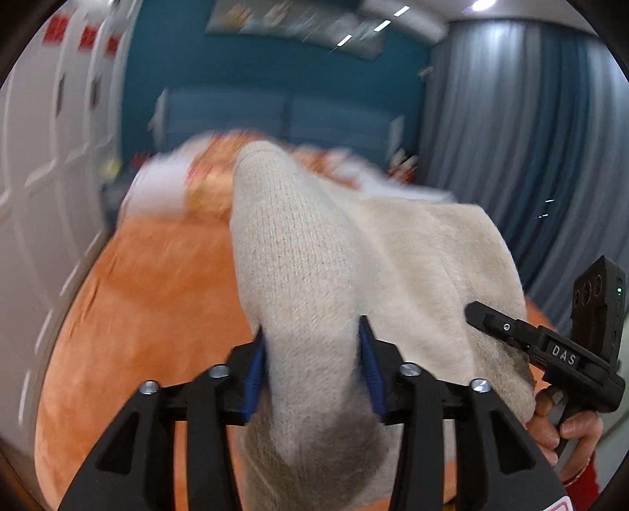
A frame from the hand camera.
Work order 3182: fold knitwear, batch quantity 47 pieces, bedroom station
Give the depth of the orange bed near <149, 299> relative to the camera. Round it. Spell it out.
Answer:
Twenty inches
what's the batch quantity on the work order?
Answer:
47 pieces
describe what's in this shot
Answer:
Black grippers hold up a cream knit item in a bedroom with an orange-covered bed, a teal wall and blue-grey curtains.
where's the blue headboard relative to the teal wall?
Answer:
The headboard is against the teal wall, at the far end of the bed.
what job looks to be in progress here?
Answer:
handling or folding a knit item
Which is closest to the camera between the cream knit garment near <315, 283> and the spot at <173, 123>?
Answer:
The cream knit garment near <315, 283>
